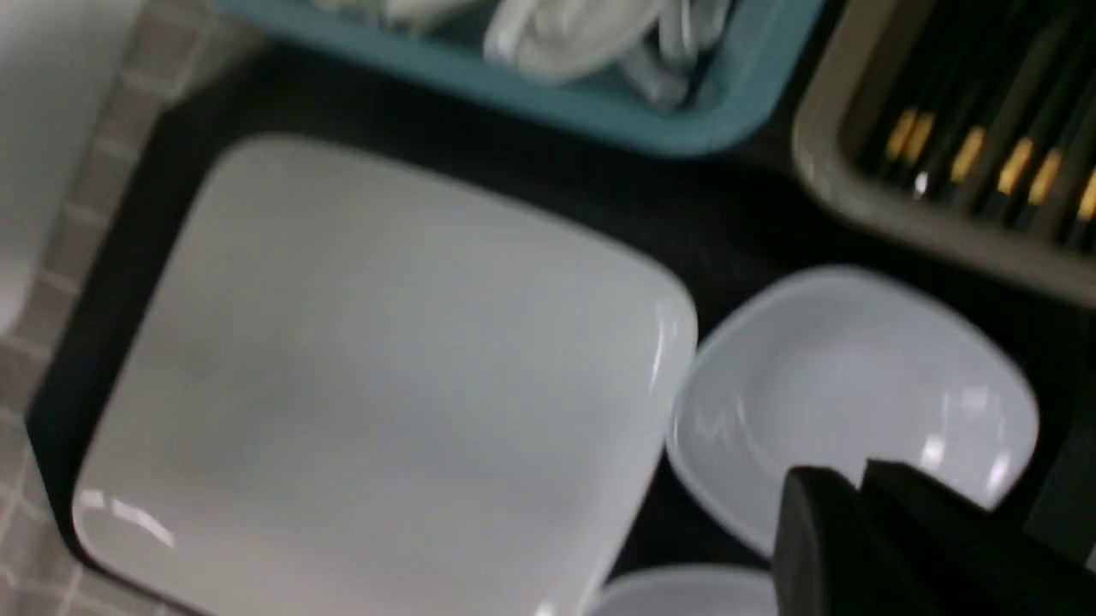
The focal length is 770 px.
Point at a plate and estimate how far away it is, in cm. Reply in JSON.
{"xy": [385, 369], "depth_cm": 34.9}
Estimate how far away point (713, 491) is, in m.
0.312
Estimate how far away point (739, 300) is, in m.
0.330
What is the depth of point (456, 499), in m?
0.347
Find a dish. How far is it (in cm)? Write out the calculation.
Pixel: (848, 377)
Opposite edges: (667, 439), (1014, 364)
Apparent span = sqrt((1014 - 667)^2 + (439 - 364)^2) = 355 px
True span ≈ 13.5 cm
Depth = focal length * true span / apparent span = 770 * 13.5 / 355 = 29.3 cm
